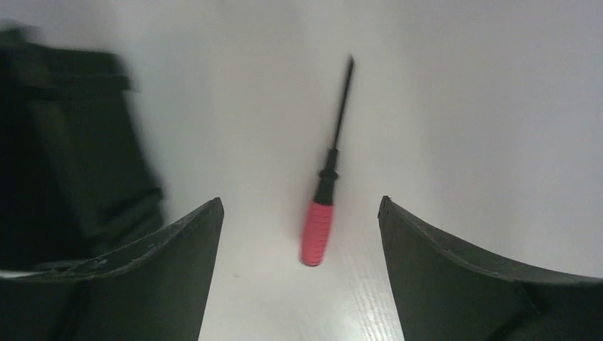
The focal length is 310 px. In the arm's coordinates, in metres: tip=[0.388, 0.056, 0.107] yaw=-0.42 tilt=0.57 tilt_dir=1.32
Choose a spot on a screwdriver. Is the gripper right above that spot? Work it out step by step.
Screwdriver: at (319, 218)
Spot straight below the gripper: (315, 150)
Offset right in the image ≈ 0.005 m
Offset up in the image ≈ -0.051 m
Image right, in the arm's axes = (cos(yaw), sin(yaw)) = (cos(-0.42), sin(-0.42)) = (0.913, -0.408)
Image up, in the arm's axes = (-sin(yaw), cos(yaw)) = (0.408, 0.913)
Move = offset right × image right + offset up × image up = 0.005 × (0.913, -0.408) + (-0.051) × (0.408, 0.913) = (-0.016, -0.049) m
New position = tip + move = (0.388, 0.056) + (-0.016, -0.049) = (0.372, 0.007) m
Length of the move = √((-0.016)² + (-0.049)²) = 0.052 m
Lined up (within 0.02 m)? 0.052 ≥ 0.02, so no
